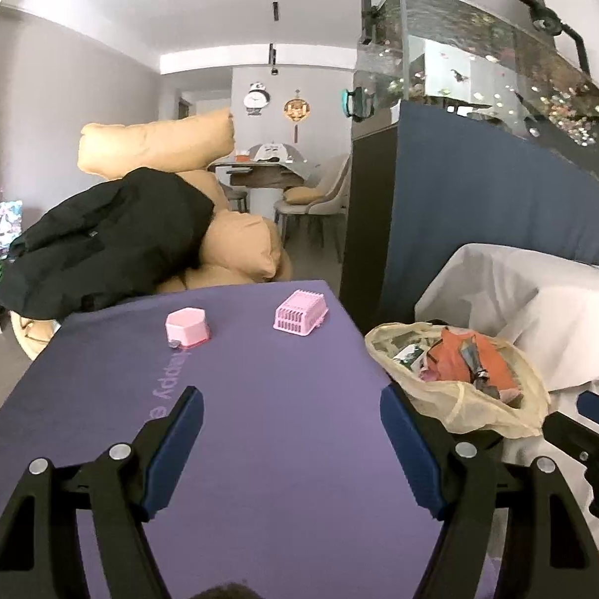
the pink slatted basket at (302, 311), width 7.3 cm
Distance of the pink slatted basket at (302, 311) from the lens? 43.3 cm
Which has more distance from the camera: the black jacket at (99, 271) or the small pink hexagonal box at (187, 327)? the black jacket
